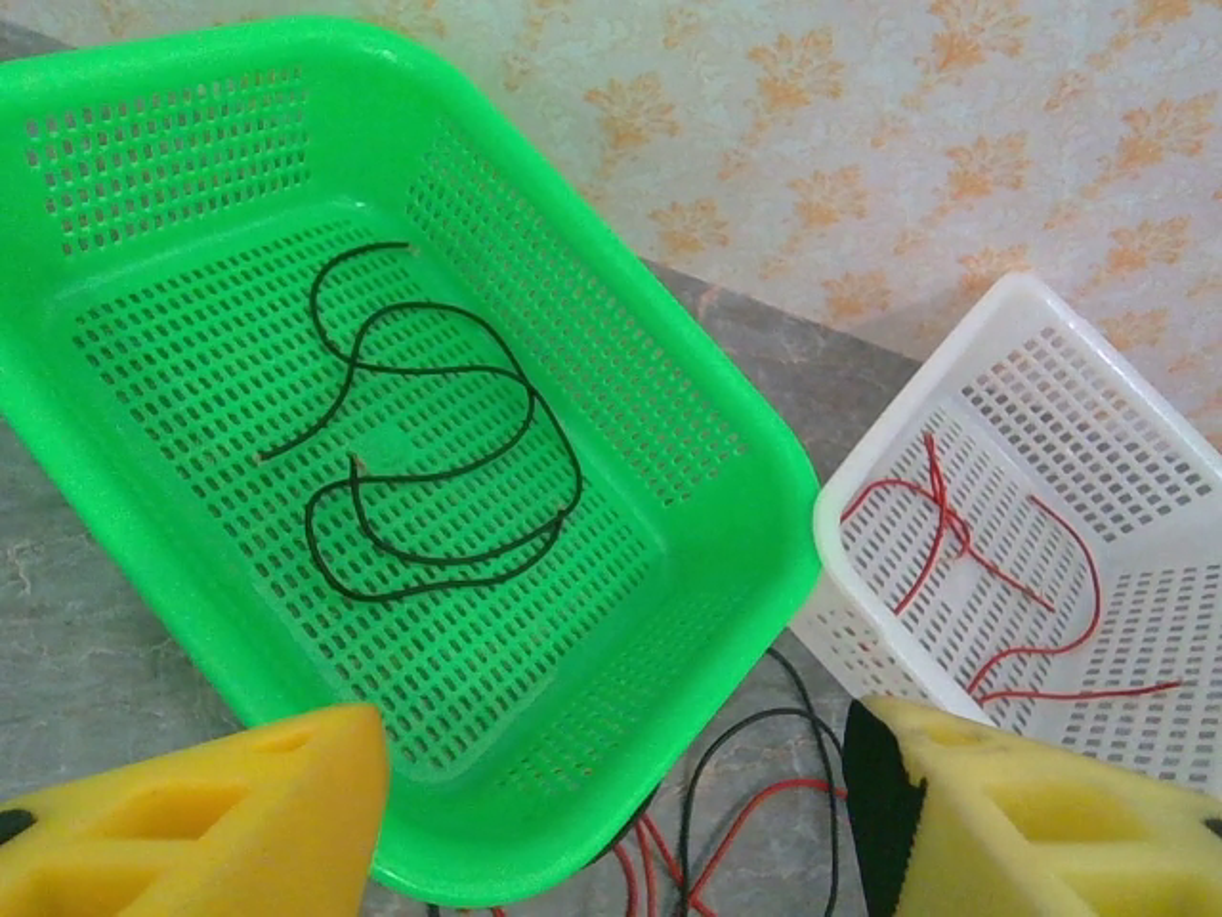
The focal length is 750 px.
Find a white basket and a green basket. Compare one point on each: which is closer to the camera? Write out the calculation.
White basket: at (1033, 409), depth ~ 56.9 cm
Green basket: at (188, 172), depth ~ 36.9 cm
Comparison: 36.9 < 56.9
Closer to the camera: green basket
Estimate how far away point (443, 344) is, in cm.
42.9
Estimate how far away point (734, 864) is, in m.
0.367
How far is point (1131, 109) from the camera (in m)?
0.425
